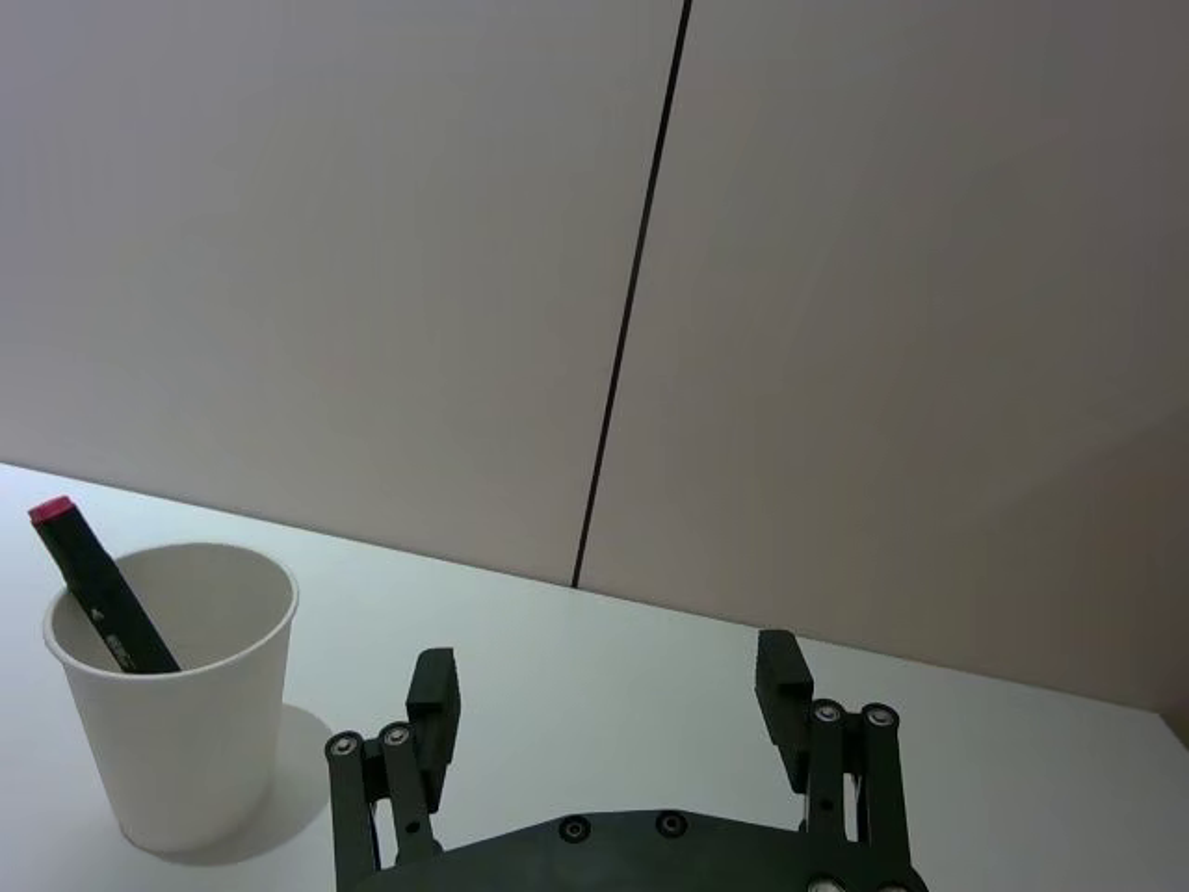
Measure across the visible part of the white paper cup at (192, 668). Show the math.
Real size ≈ 12.7 cm
Edges: (145, 550), (250, 812)
Size in pixels = √((250 − 145)² + (812 − 550)²) = 282 px
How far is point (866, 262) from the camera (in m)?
0.407
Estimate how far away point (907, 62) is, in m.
0.364
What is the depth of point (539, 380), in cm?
46.7
